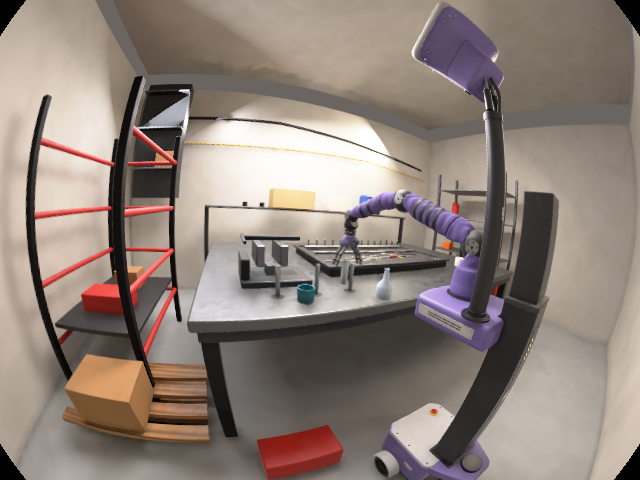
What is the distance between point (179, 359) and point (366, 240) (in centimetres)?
307.0

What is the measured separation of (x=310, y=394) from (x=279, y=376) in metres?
0.271

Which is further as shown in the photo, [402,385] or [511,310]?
[402,385]

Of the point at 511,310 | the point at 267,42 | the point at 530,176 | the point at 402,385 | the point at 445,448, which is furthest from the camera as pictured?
the point at 530,176

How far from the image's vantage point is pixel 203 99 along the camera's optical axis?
234.9 centimetres

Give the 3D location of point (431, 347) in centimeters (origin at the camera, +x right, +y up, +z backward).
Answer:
(103.2, -99.5, -178.3)

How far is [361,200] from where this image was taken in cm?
306.5

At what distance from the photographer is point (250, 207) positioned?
2.456 m

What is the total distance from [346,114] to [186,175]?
248.2 cm

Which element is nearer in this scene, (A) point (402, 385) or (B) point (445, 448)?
(B) point (445, 448)

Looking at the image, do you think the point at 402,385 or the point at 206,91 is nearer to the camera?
the point at 402,385

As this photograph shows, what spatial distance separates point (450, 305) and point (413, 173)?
12.482 ft

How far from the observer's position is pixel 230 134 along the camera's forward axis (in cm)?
259.3

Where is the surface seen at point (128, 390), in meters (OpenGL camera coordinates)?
(-0.817, -0.642, -0.576)

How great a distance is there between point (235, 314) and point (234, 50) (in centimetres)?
288.4

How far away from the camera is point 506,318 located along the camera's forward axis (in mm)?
461

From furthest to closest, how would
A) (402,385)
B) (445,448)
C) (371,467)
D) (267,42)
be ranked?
1. (267,42)
2. (402,385)
3. (371,467)
4. (445,448)

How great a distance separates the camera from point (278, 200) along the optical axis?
2.489m

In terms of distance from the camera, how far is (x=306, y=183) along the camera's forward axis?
3.109 m

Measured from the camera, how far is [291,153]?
116.35 inches

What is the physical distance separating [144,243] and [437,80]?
440.2cm

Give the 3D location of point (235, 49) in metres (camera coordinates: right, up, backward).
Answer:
(-1.003, 2.261, -1.918)

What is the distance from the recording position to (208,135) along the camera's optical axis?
8.145 feet
